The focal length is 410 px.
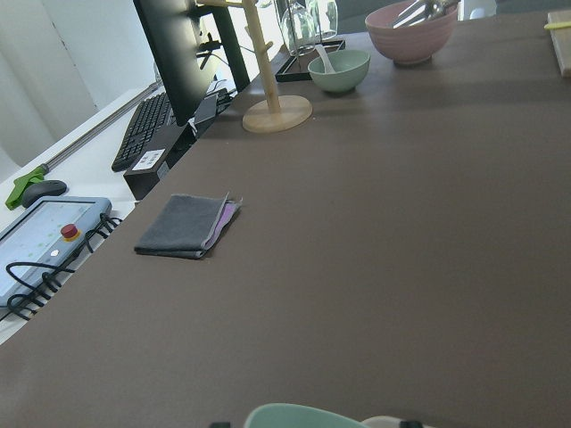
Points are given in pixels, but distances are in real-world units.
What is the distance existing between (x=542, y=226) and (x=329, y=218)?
0.843ft

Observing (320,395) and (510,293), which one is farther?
(510,293)

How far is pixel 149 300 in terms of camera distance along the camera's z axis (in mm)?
528

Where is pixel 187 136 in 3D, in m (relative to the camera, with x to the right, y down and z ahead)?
(-0.246, -0.199, 1.039)

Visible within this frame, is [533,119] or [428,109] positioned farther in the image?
[428,109]

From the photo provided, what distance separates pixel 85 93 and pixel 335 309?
2163 mm

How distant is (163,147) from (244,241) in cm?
49.8

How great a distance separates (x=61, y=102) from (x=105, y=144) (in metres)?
1.222

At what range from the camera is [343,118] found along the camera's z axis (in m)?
0.810

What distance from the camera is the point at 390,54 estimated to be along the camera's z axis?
0.916 meters

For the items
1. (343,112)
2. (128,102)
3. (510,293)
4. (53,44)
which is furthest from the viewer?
(53,44)

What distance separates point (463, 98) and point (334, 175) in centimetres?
31.0

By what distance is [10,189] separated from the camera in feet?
3.743

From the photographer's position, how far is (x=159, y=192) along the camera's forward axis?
740 mm

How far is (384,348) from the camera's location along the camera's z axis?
15.88 inches

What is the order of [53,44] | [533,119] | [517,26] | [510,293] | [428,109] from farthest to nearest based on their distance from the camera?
[53,44] > [517,26] > [428,109] > [533,119] > [510,293]

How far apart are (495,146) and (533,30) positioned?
0.513m

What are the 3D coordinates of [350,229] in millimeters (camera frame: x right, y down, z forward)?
(85, 17, 551)

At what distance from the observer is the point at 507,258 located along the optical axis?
456 mm

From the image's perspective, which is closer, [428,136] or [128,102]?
[428,136]

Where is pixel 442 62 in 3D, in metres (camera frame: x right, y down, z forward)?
(0.343, -0.338, 0.913)

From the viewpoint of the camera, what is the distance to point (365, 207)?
1.900ft

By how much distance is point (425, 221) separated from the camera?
20.87 inches
